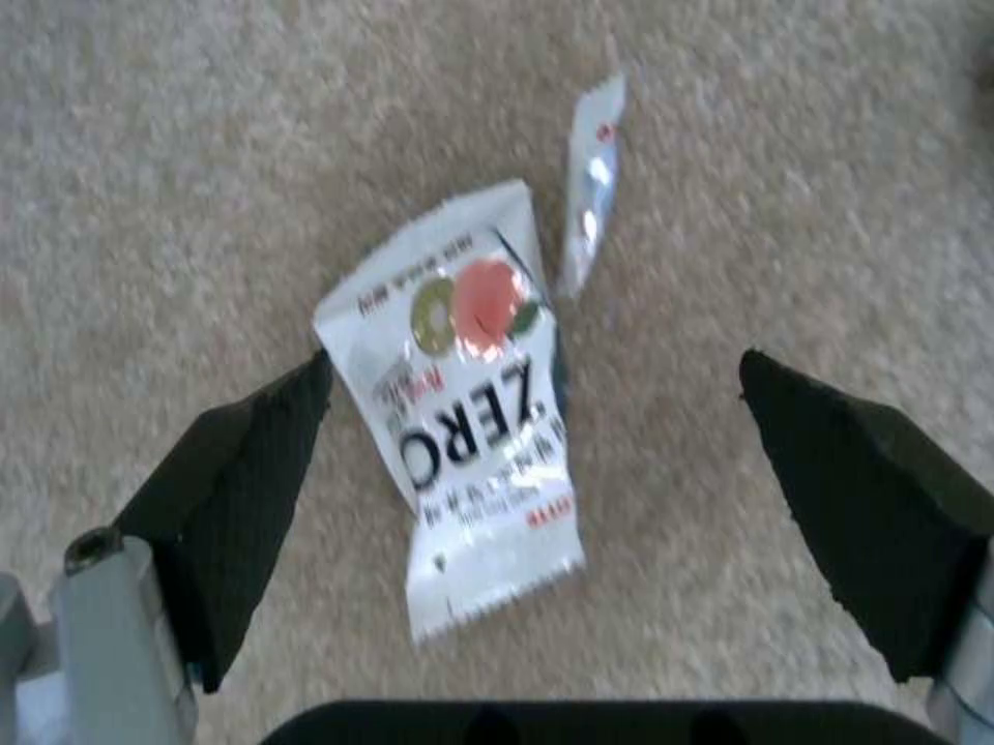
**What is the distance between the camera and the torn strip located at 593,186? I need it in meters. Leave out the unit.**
0.138

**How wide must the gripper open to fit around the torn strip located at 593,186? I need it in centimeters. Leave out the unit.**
1.4

